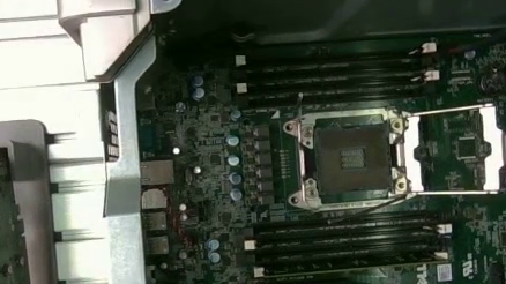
- Measure the motherboard @ (336, 187) to the processor chip @ (352, 155), straight line. (Unit: cm) Roughly is fine.
- 3 centimetres
- Looking at the processor chip @ (352, 155), how wide is it in cm? Roughly is fine.
- 6 centimetres
- Depth of the processor chip @ (352, 155) from the viewer in cm? Roughly is fine.
- 35 centimetres
